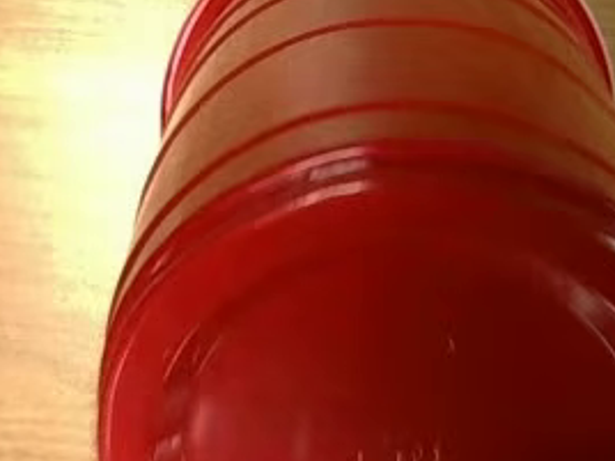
The point at (x=148, y=90) sits 187 mm from the camera.
By my estimate, the point at (x=588, y=434) is 82 mm from the camera.
The z-distance from the camera to the point at (x=393, y=246) is 76 mm.
